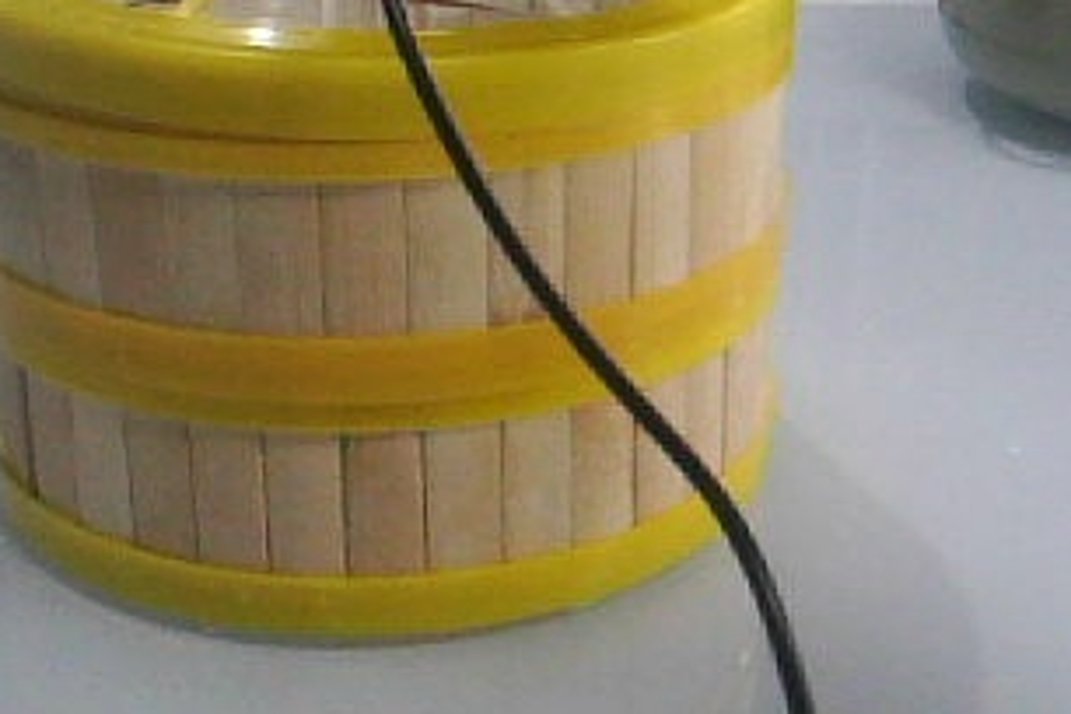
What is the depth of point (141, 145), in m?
0.361
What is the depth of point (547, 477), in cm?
39.5
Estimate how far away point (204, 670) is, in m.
0.398
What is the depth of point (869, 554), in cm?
44.0
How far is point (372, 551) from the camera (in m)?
0.391
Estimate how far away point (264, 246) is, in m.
0.363
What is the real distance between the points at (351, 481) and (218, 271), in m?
0.057
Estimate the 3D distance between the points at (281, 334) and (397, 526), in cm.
5.3
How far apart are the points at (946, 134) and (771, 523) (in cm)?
34.7
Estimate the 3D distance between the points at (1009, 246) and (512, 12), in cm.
31.8
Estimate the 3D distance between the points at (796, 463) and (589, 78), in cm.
16.5
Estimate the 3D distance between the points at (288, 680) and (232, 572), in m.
0.028
